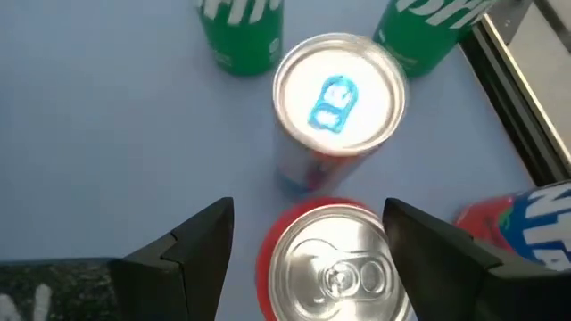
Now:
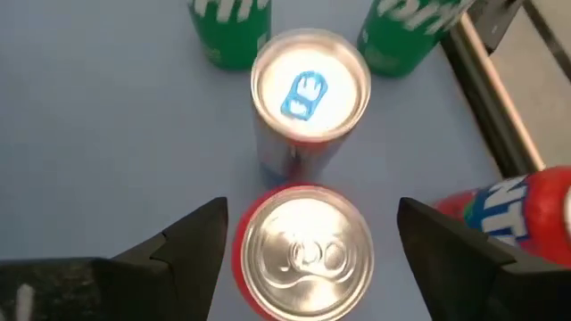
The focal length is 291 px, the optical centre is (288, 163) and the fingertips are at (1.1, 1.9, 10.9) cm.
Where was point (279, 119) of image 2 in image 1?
[305, 131]
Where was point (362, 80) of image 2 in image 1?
[397, 88]
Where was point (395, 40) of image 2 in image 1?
[416, 38]
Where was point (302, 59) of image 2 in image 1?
[329, 64]
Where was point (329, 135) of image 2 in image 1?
[362, 147]
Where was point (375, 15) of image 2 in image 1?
[393, 13]
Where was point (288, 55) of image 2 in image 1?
[314, 60]
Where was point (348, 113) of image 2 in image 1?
[382, 124]
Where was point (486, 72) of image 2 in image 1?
[511, 69]
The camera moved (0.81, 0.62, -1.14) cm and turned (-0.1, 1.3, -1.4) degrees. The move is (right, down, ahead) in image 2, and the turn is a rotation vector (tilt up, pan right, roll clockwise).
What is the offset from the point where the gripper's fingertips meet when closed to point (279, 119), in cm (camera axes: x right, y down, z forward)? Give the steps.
Match in image 1: (305, 131)
Lens distortion: small
Without the rotation = (305, 131) rotated by (0.1, -1.3, 1.4) degrees = (299, 131)
Disparity in x = 299 - 279 = 20 px
Pixels from centre = 299 - 288 = 11 px
Depth = (focal length * move right - pixels from centre * move ahead) / disparity = (291 * 0.81 - 11 * (-1.14)) / 20 = (235.71 - (-12.54)) / 20 = 248.25 / 20 = 12.4 cm
Right of the camera = (x - centre x) * depth / focal length = (279 - 288) * 12.4 / 291 = -0.4 cm
Down from the camera = (y - centre y) * depth / focal length = (119 - 163) * 12.4 / 291 = -1.9 cm
Offset = (right, down, depth) - fingertips = (-0.4, -1.9, 12.4) - (1.1, 1.9, 10.9) = (-1.5, -3.8, 1.5) cm
Would the fingertips close on that exact spot? no
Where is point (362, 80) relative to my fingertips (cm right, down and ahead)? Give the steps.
Match in image 1: (397, 88)
Lens distortion: small
Without the rotation = (397, 88) rotated by (0.1, -1.3, 1.4) degrees = (391, 91)
Disparity in x = 391 - 362 = 29 px
Pixels from centre = 391 - 288 = 103 px
Depth = (focal length * move right - pixels from centre * move ahead) / disparity = (291 * 0.81 - 103 * (-1.14)) / 29 = (235.71 - (-117.42)) / 29 = 353.13 / 29 = 12.2 cm
Right of the camera = (x - centre x) * depth / focal length = (362 - 288) * 12.2 / 291 = 3.1 cm
Down from the camera = (y - centre y) * depth / focal length = (80 - 163) * 12.2 / 291 = -3.5 cm
Offset = (right, down, depth) - fingertips = (3.1, -3.5, 12.2) - (1.1, 1.9, 10.9) = (2.0, -5.4, 1.3) cm
Would the fingertips close on that exact spot? no
